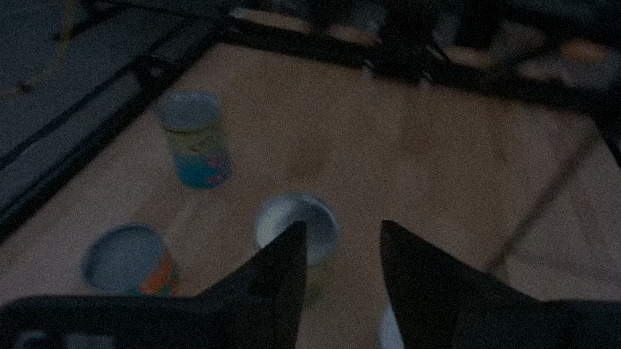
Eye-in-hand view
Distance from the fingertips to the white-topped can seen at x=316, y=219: 13.8 cm.
